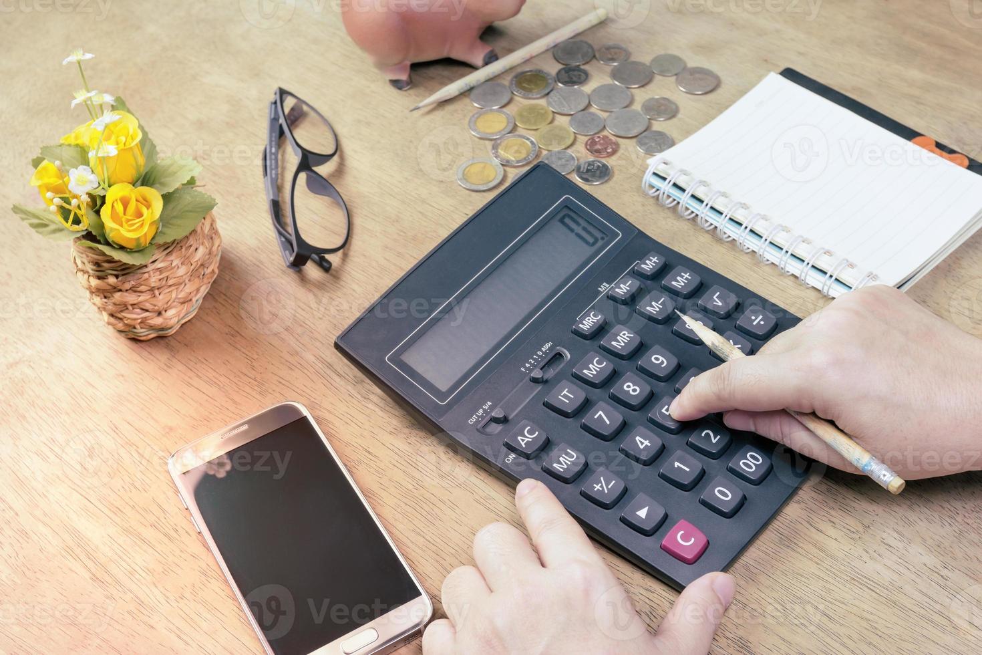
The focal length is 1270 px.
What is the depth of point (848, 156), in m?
0.738
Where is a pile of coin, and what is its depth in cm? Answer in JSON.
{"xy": [576, 112], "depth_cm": 79.3}
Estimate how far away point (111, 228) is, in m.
0.625
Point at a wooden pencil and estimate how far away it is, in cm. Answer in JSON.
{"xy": [809, 420], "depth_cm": 60.8}
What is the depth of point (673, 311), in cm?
66.3
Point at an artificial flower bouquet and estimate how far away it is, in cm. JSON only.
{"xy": [127, 216], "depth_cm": 62.9}
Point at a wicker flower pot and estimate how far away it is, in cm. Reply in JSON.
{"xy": [152, 283], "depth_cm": 66.1}
